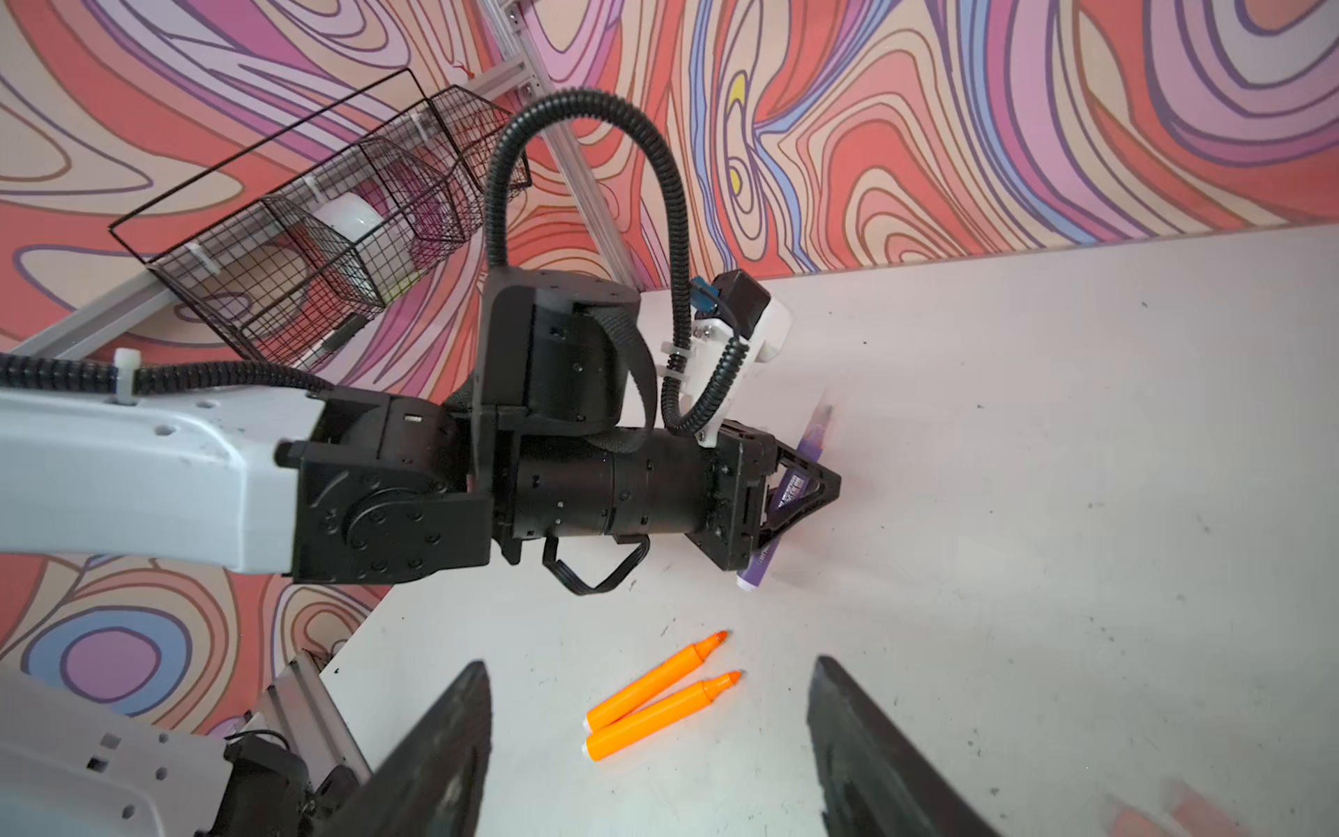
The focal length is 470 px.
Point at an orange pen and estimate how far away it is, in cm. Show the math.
Position in the image: (694, 699)
Opposite edges: (583, 752), (740, 674)
Span in the image = sqrt((740 - 583)**2 + (752 - 674)**2) = 175 px
Real span ~ 12.5 cm
Distance = focal length * real span / span in the image = 470 * 12.5 / 175 = 33.6 cm
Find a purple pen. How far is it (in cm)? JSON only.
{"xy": [792, 486], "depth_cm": 30.0}
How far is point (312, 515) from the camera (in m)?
0.182
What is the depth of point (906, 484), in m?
0.384
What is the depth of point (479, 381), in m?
0.203
